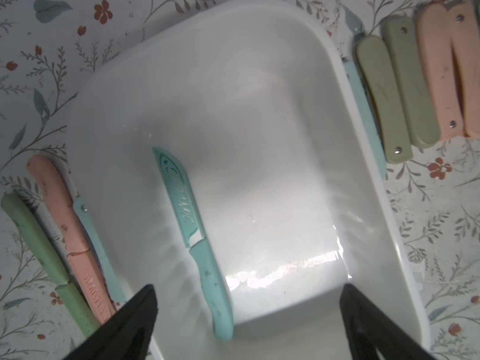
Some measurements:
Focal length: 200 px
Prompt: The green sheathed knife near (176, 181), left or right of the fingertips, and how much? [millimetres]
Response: left 60

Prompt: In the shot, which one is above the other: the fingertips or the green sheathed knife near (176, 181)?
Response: the green sheathed knife near (176, 181)

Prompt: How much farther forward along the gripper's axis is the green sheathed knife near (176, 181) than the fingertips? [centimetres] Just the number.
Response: 8.9

